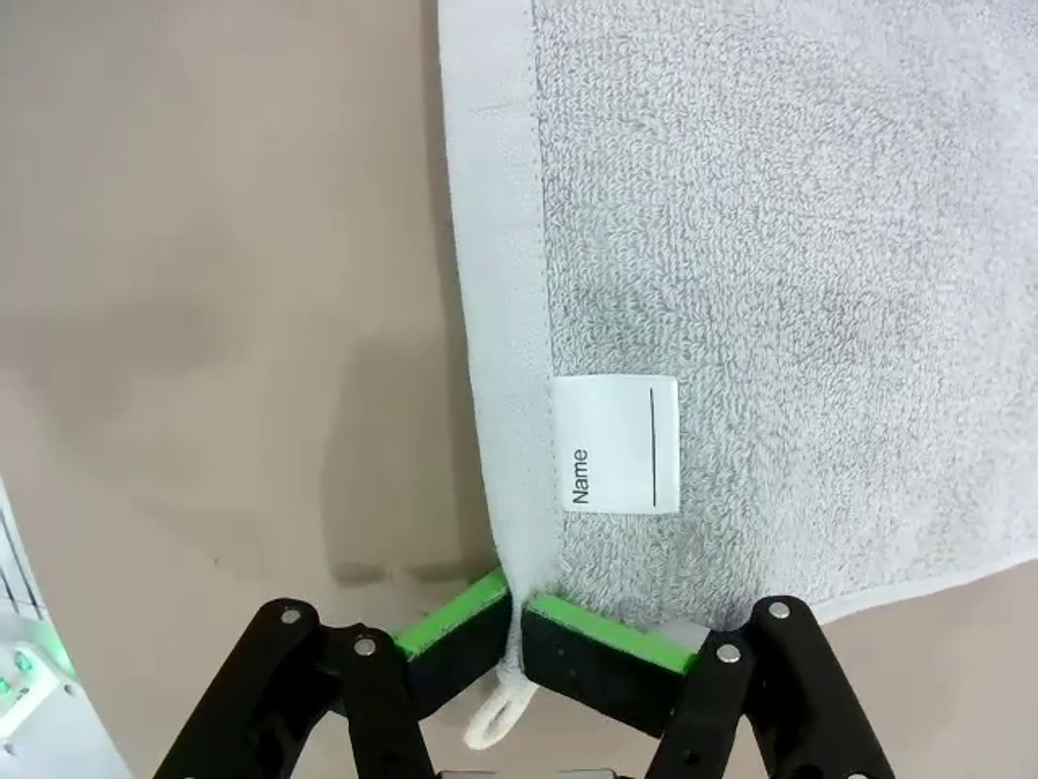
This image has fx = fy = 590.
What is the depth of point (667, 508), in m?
0.131
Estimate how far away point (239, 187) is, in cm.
11.1
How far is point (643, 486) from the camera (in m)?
0.130
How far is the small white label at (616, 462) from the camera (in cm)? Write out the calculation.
True size ≈ 3.1 cm
Endpoints: (616, 375), (616, 512)
Size in the image = 512 - 375 = 137 px
Depth = focal length * true size / size in the image = 590 * 3.1 / 137 = 13.4 cm
